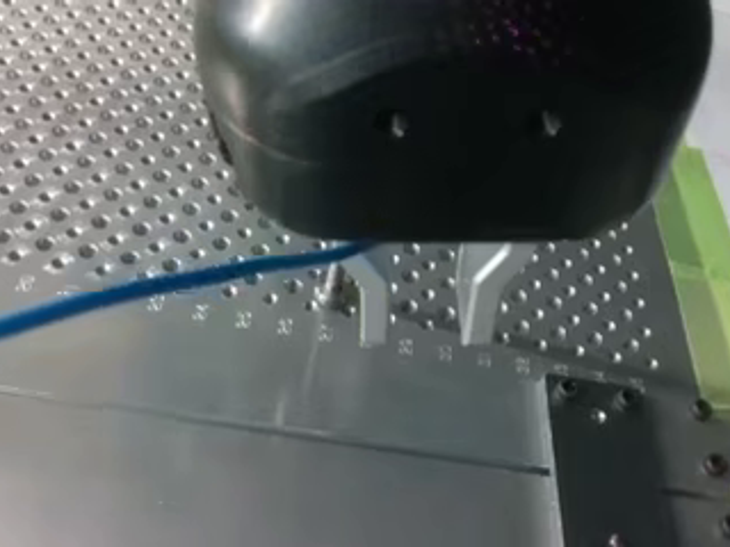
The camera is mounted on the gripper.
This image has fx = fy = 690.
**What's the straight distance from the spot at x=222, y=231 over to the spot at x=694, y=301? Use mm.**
266 mm

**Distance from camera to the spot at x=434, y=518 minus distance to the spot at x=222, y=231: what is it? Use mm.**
-79 mm

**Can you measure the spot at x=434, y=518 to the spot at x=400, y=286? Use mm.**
123 mm

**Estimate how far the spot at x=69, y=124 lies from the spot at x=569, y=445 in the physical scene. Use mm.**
315 mm

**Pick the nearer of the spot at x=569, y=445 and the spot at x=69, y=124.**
The spot at x=569, y=445

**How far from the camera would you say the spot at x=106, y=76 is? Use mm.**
425 mm

